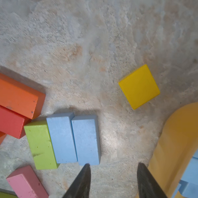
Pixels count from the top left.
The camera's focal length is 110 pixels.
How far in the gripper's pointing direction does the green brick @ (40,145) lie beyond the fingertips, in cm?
roughly 4.2 centimeters
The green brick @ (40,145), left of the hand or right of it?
left
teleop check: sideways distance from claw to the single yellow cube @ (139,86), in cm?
right 2.3 centimeters
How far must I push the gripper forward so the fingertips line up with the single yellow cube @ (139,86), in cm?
roughly 3.9 centimeters
